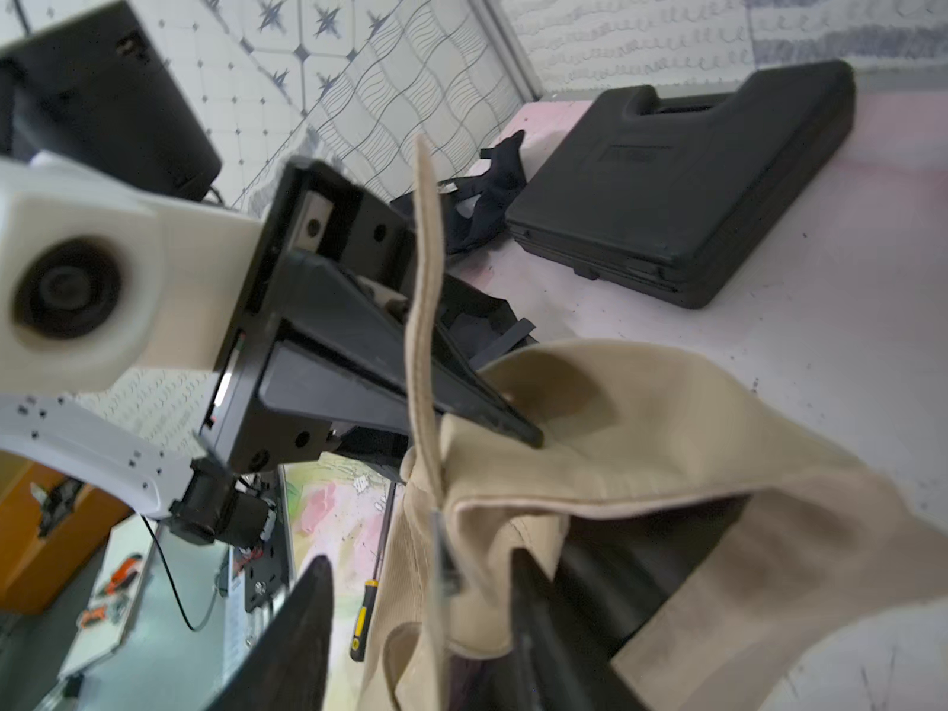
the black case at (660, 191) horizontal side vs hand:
Right
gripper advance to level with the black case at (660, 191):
0.293 m
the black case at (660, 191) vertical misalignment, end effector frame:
0.048 m up
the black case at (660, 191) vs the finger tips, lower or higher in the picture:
Higher
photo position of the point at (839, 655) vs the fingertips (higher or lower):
Lower
